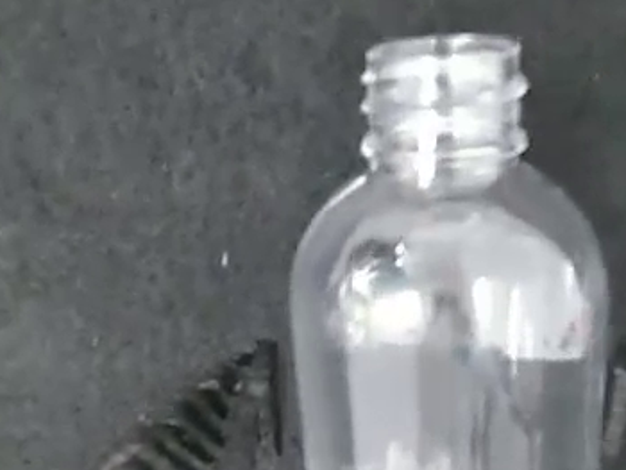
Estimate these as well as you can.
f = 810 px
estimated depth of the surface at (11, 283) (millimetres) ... 129
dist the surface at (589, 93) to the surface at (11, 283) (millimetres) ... 92
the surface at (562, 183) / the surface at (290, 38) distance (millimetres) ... 45
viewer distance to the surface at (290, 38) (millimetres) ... 115
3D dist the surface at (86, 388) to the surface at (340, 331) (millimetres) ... 50
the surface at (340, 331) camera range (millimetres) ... 109
